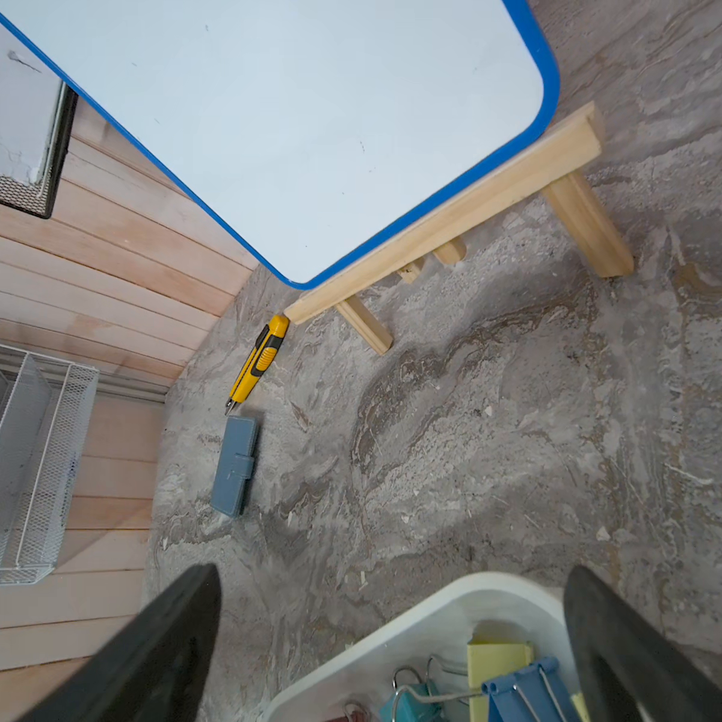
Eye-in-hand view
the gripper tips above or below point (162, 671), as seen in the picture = above
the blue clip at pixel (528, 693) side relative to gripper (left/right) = right
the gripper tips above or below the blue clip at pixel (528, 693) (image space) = above
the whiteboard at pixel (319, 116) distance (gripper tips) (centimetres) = 19
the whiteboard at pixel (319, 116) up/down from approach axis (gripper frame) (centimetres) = 10 up
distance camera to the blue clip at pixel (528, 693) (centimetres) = 17
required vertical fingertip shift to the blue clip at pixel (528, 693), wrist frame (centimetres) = 11 down
